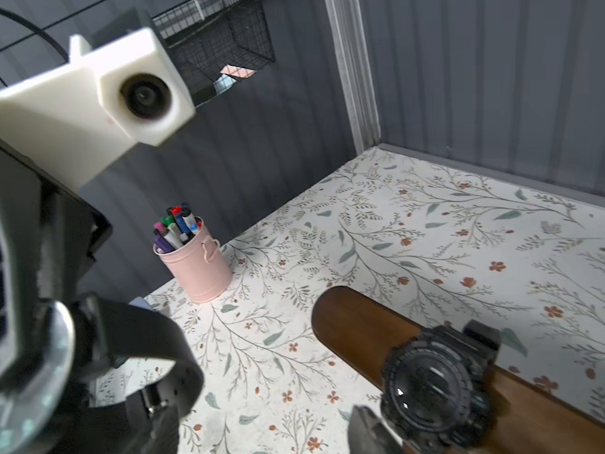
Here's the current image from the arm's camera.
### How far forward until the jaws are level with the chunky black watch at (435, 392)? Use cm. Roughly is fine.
~5 cm

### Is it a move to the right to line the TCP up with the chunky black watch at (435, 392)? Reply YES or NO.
YES

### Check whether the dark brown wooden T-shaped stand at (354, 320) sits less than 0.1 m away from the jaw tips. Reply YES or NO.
NO

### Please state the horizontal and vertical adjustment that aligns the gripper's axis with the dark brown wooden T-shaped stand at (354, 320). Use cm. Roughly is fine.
right 6 cm, down 6 cm

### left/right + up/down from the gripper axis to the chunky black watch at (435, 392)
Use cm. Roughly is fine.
right 9 cm, down 5 cm

